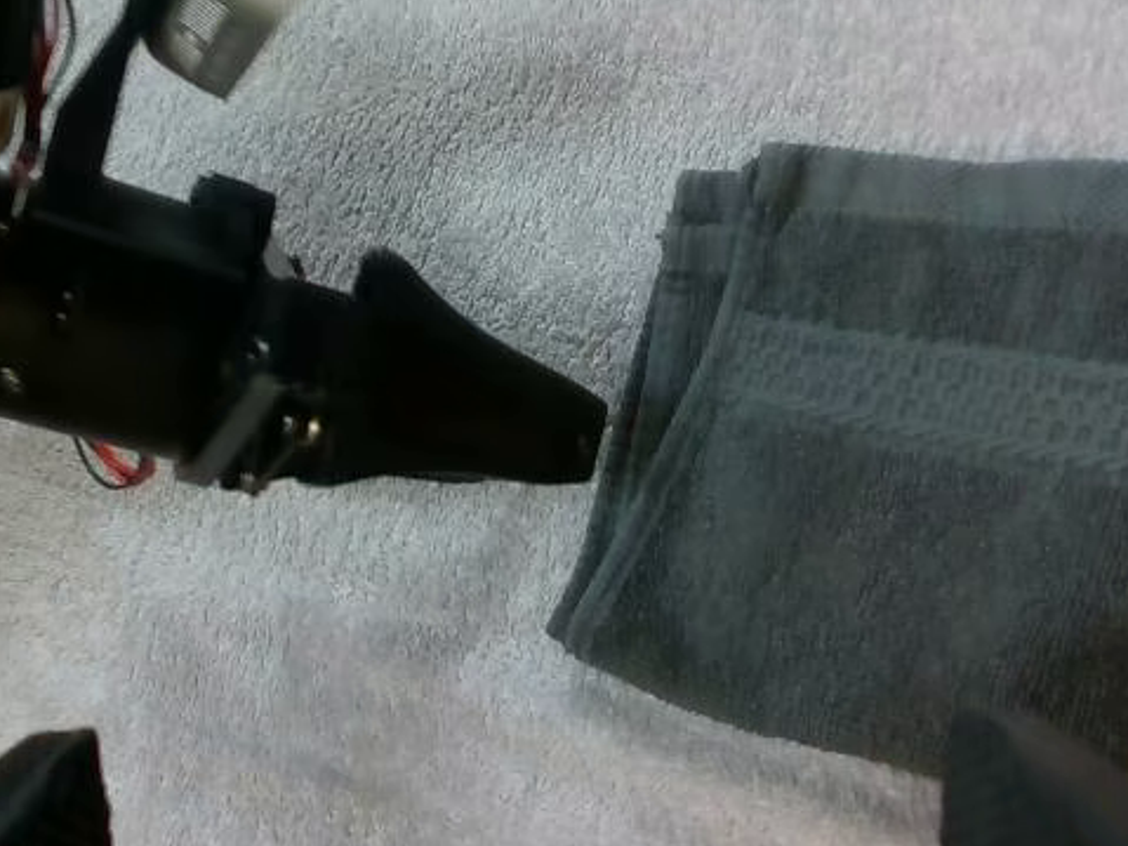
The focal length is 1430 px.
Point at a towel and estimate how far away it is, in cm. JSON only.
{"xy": [893, 519], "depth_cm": 37.9}
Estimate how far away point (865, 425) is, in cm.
38.9
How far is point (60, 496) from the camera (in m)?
0.524
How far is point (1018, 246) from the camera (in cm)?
38.3
